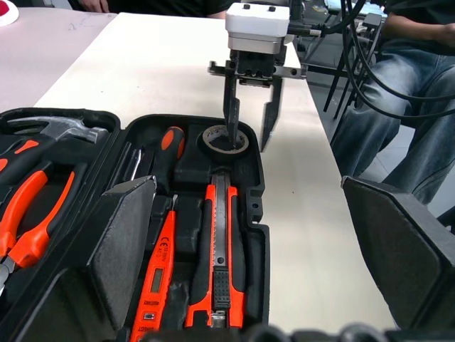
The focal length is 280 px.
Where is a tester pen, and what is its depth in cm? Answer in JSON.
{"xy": [160, 264], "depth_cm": 19.9}
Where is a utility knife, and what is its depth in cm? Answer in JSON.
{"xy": [221, 243], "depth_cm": 21.6}
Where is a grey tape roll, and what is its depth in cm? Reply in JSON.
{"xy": [214, 139], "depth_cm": 30.5}
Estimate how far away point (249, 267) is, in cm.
20.4
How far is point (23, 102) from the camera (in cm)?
35.5
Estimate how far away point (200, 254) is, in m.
0.209
